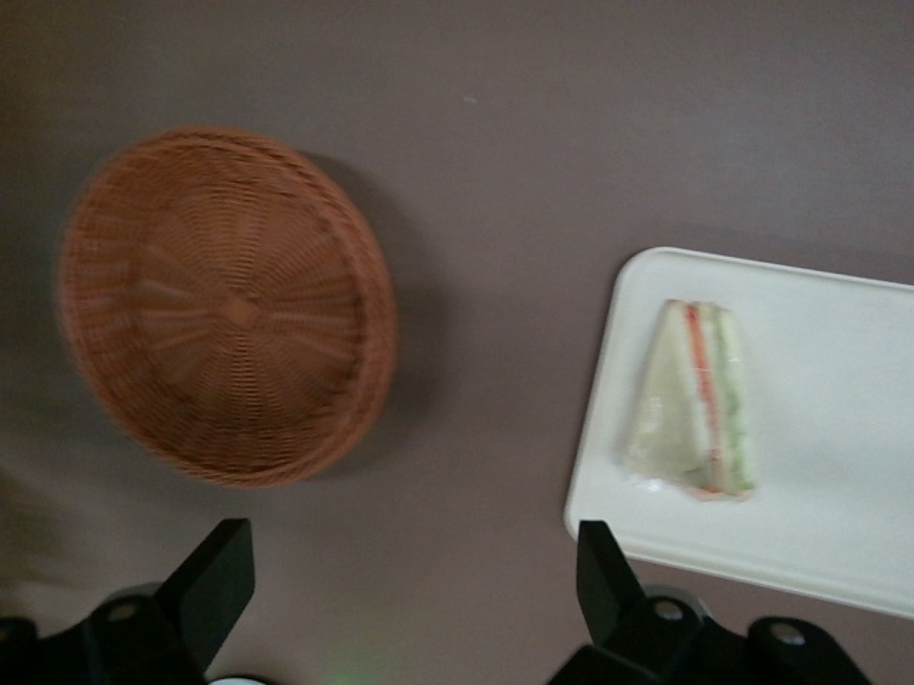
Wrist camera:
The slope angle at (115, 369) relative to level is 53°.
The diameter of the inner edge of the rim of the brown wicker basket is 0.276 meters.
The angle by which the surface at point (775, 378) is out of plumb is 89°.
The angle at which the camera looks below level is 74°.
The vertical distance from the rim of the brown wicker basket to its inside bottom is 0.044 meters.
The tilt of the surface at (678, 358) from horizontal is 9°.
